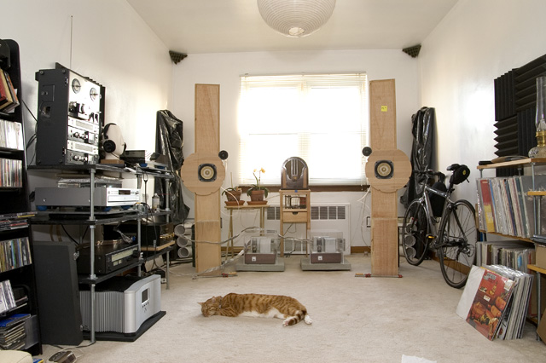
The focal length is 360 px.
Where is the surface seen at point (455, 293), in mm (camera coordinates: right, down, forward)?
(1528, 941, 3053)

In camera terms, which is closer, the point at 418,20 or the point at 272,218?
the point at 418,20

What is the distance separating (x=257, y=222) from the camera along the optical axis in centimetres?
523

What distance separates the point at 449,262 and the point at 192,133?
3.73 m

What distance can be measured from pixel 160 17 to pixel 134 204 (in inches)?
104

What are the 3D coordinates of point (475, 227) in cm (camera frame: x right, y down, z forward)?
(177, 40, 317)

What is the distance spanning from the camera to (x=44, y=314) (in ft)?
6.72

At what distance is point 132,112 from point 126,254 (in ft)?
6.84

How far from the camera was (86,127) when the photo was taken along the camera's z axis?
8.30ft

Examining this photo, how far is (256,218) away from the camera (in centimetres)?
523

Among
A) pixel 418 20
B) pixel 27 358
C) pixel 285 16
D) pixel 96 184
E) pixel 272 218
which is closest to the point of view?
pixel 27 358

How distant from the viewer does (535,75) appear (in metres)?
2.59

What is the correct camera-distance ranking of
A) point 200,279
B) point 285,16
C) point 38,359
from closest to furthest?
point 38,359 < point 285,16 < point 200,279

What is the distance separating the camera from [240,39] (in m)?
4.90

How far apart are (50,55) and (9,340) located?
197 centimetres

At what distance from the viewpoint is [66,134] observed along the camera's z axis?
7.53 feet

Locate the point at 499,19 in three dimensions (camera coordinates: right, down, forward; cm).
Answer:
(197, -141, 316)

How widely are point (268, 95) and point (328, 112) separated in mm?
925

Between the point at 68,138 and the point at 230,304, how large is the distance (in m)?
1.56

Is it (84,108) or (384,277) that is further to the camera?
(384,277)

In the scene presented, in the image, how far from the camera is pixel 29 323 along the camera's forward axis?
190 centimetres

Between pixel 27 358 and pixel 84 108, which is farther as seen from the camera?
pixel 84 108

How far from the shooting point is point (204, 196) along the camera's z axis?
3871mm
